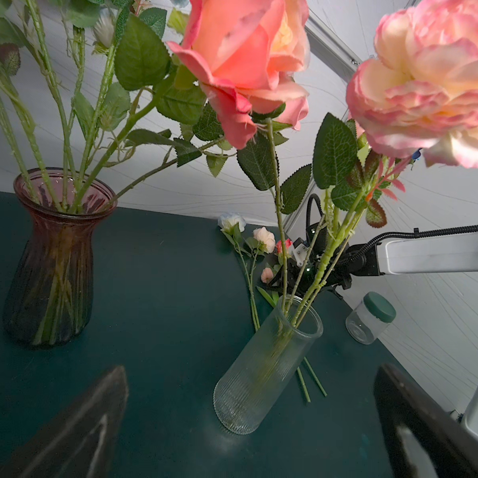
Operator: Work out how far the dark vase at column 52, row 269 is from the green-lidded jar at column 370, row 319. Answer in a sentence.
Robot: The distance of the dark vase from the green-lidded jar is about 68.2 cm.
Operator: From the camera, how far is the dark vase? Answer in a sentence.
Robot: The distance from the camera to the dark vase is 32.4 cm.
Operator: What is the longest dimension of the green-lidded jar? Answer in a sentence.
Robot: In the real world, the longest dimension of the green-lidded jar is about 13.1 cm.
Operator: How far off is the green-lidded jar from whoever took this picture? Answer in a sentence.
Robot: As far as I can tell, the green-lidded jar is 69.0 cm from the camera.
